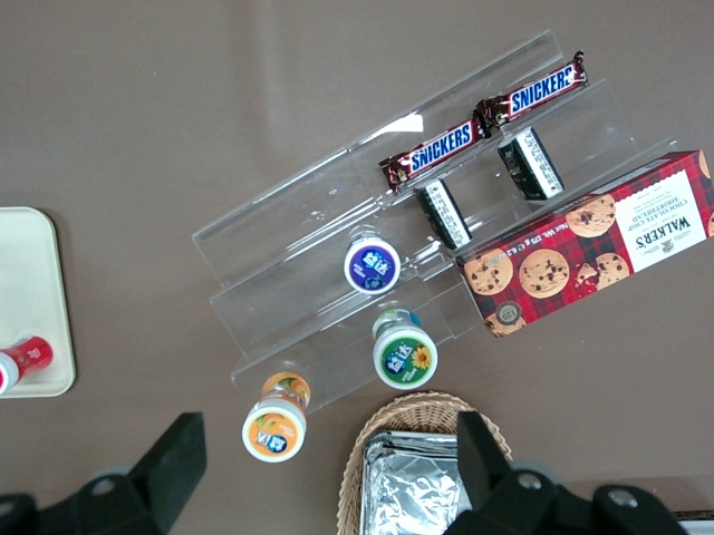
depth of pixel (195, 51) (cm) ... 54
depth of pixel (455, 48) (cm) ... 54
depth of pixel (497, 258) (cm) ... 42
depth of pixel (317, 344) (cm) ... 57
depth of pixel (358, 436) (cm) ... 62
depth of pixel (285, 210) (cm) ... 56
